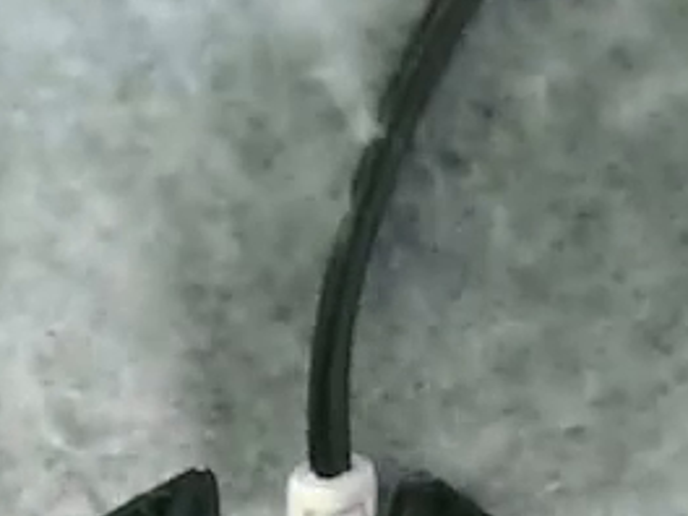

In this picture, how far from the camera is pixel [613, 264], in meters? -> around 0.114 m
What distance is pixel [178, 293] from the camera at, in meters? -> around 0.115 m
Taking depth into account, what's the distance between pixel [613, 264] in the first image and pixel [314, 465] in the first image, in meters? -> around 0.035 m
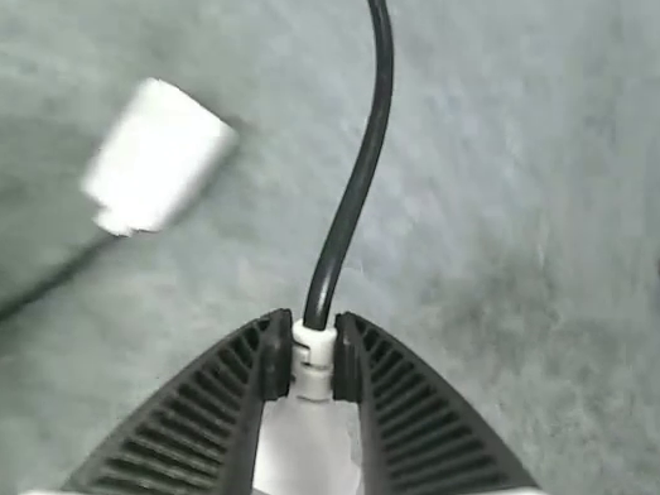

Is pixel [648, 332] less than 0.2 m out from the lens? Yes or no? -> no
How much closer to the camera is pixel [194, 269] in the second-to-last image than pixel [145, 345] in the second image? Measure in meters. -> 0.113 m
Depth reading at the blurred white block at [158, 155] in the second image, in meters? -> around 0.207 m
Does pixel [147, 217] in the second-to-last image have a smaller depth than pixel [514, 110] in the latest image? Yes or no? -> yes
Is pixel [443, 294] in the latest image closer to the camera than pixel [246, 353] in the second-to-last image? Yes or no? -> no
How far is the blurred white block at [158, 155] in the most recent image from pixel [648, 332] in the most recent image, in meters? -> around 0.210 m
